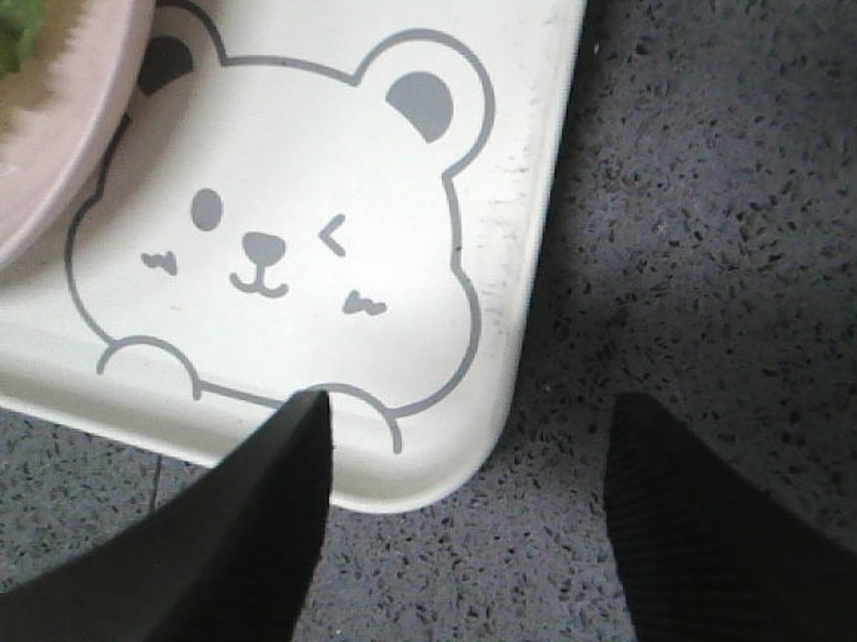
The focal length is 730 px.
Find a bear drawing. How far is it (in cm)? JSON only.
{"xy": [283, 248], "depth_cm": 18.1}
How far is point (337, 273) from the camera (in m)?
0.177
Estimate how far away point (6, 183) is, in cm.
19.4
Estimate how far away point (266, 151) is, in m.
0.181
